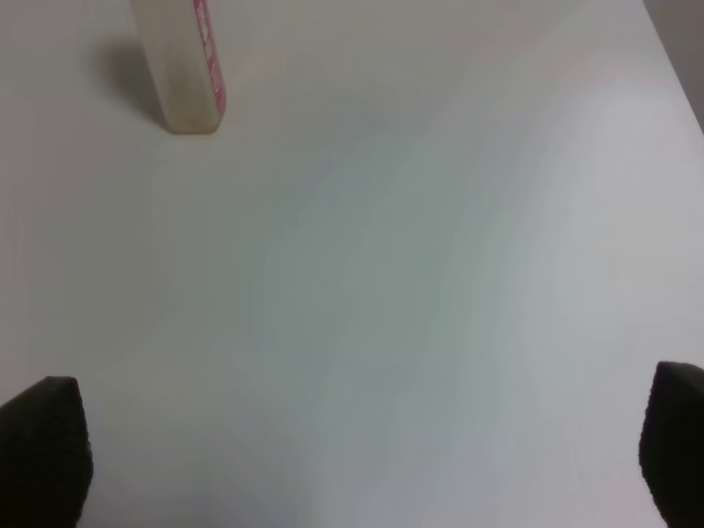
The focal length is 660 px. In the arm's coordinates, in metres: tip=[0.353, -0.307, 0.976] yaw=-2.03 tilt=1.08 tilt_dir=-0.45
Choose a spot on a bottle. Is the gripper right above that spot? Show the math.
Bottle: at (174, 26)
Spot straight below the gripper: below the picture
Error right in the picture ≈ -0.117 m
Error up in the picture ≈ 0.337 m
Picture right, in the arm's axes = (cos(yaw), sin(yaw)) = (cos(-2.03), sin(-2.03)) = (-0.443, -0.896)
Picture up, in the arm's axes = (-sin(yaw), cos(yaw)) = (0.896, -0.443)
Move = error right * picture right + error up * picture up = -0.117 * (-0.443, -0.896) + 0.337 * (0.896, -0.443) = (0.354, -0.044) m
Goal = tip + move = (0.353, -0.307) + (0.354, -0.044) = (0.707, -0.351) m
Length of the move = sqrt(0.354^2 + (-0.044)^2) = 0.357 m
Lined up (within 0.02 m)? 0.357 >= 0.02, so no
